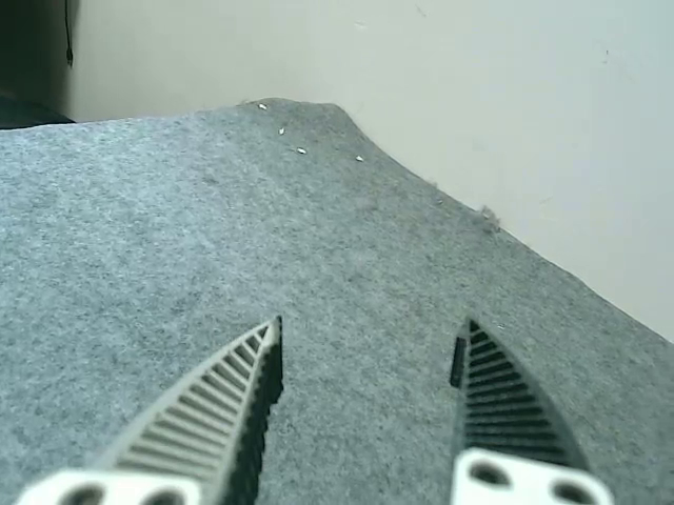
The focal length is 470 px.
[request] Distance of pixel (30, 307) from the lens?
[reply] 22.9cm
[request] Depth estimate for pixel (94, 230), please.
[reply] 27.2cm
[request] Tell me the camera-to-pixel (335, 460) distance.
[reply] 21.4cm
